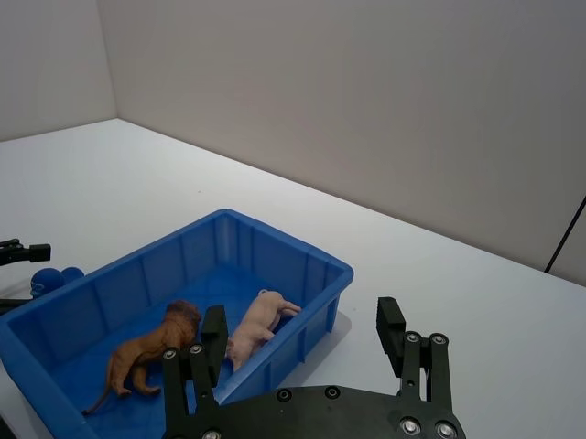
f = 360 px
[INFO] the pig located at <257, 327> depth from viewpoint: 0.331 m
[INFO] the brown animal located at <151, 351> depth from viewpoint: 0.309 m
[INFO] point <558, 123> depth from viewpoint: 0.401 m
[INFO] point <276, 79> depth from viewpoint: 0.589 m
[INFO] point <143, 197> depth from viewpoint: 0.581 m
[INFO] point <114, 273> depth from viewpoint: 0.325 m
